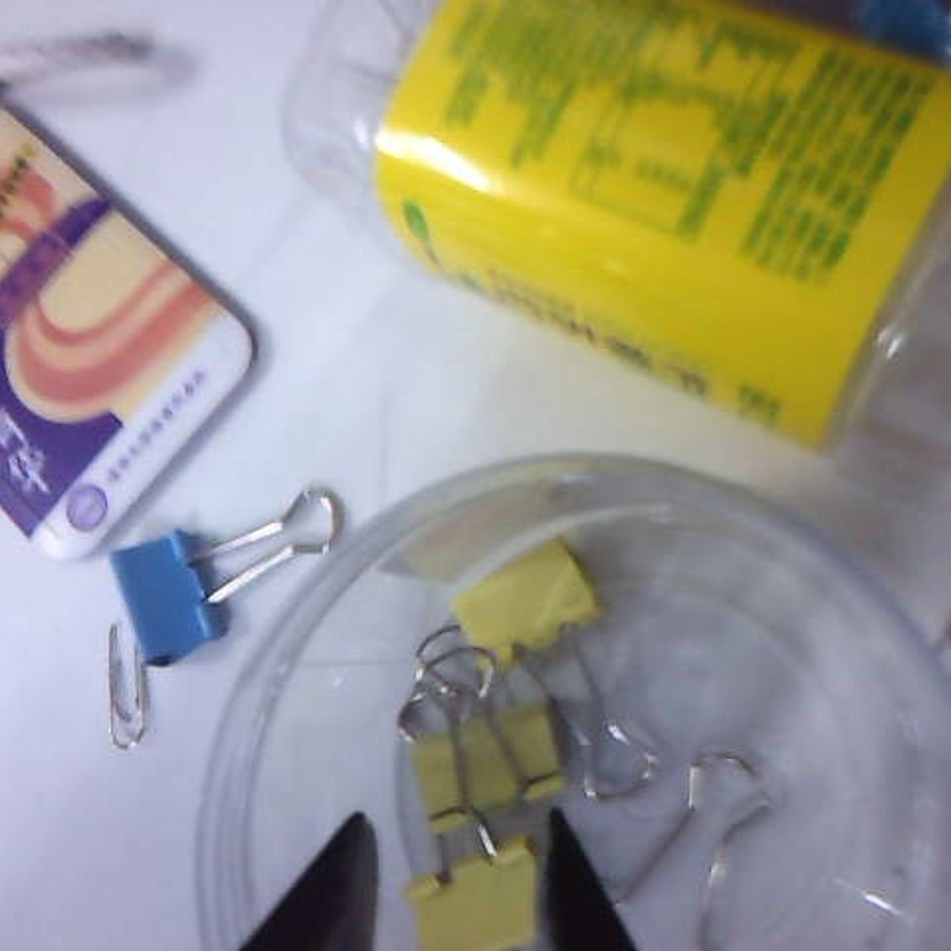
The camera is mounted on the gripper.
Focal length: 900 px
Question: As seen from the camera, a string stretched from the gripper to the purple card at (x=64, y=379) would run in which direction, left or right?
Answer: left

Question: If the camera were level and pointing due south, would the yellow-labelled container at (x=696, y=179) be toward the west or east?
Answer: west

